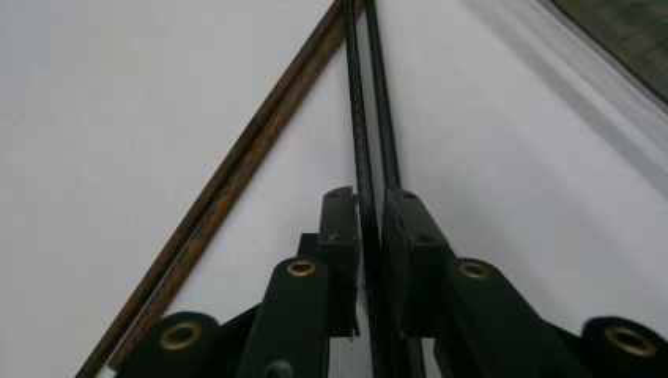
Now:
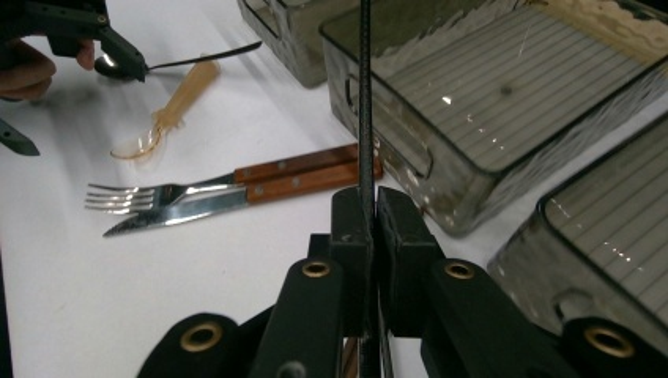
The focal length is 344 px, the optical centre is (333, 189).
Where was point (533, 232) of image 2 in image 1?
out of view
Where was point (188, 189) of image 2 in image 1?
out of view
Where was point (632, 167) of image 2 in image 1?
out of view
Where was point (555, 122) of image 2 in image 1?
out of view
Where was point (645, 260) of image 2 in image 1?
out of view
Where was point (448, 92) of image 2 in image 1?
out of view
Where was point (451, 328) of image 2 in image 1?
on the gripper
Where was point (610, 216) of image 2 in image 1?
out of view
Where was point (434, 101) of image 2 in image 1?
out of view
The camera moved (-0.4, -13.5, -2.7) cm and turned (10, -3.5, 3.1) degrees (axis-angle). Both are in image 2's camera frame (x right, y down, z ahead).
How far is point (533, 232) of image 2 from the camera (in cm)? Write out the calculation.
Same point in image 1: out of view, so can't triangulate
Estimated depth ≈ 14.9 cm
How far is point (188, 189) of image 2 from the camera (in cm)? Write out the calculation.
Same point in image 1: out of view, so can't triangulate
Estimated depth ≈ 25.6 cm
